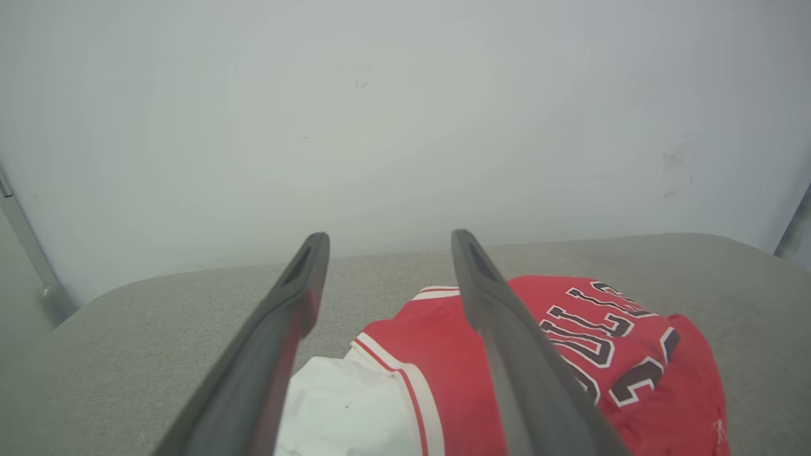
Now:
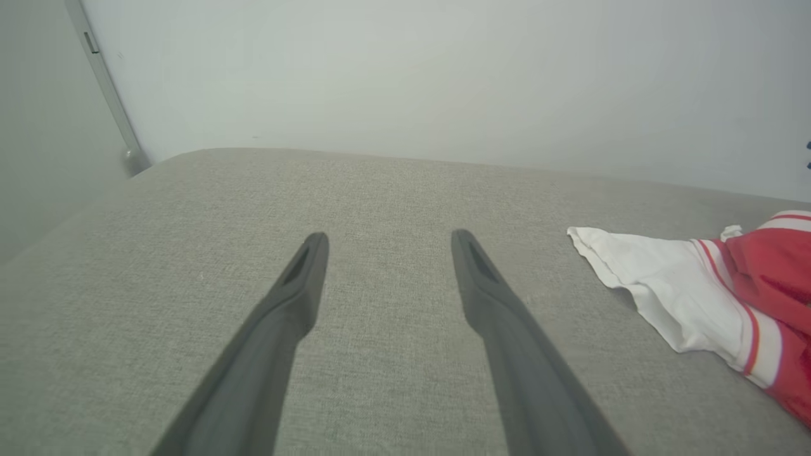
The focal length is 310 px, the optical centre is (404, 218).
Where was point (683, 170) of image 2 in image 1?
[574, 220]
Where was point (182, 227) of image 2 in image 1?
[116, 384]
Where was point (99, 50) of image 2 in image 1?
[12, 194]
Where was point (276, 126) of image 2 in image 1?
[206, 242]
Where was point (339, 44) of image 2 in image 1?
[261, 164]
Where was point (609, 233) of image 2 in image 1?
hidden
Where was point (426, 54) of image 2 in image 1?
[341, 163]
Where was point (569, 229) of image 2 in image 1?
hidden
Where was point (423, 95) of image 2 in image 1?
[345, 196]
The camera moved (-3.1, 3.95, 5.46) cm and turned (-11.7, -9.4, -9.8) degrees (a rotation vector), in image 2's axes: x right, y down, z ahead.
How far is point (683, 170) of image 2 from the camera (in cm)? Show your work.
Same point in image 1: (574, 220)
Lens distortion: too large to triangulate
Depth by eye ≈ 59.5 cm
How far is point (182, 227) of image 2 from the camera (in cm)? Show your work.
Same point in image 1: (116, 384)
Lens distortion: too large to triangulate
Depth by eye ≈ 27.2 cm
